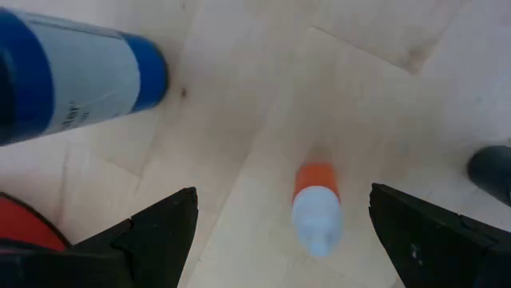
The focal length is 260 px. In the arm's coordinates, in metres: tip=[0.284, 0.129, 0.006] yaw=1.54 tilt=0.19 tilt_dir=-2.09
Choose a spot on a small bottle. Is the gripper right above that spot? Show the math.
Small bottle: pixel (316, 200)
Where the gripper would land: (284, 179)
Gap right in the picture: about 0.014 m
Gap up in the picture: about 0.005 m (measured in the arm's xy plane; from this camera angle, the point appears below the landing spot)
Picture right, in the arm's axes = (cos(yaw), sin(yaw)) = (cos(1.54), sin(1.54)) = (0.031, 1.000)
Picture up, in the arm's axes = (-sin(yaw), cos(yaw)) = (-1.000, 0.031)
Move = gap right * picture right + gap up * picture up = 0.014 * (0.031, 1.000) + 0.005 * (-1.000, 0.031) = (-0.005, 0.014) m
Target = tip + move = (0.284, 0.129) + (-0.005, 0.014) = (0.279, 0.143) m
Distance to move = sqrt((-0.005)^2 + 0.014^2) = 0.015 m
Lined up (within 0.02 m)? 0.015 < 0.02, so yes
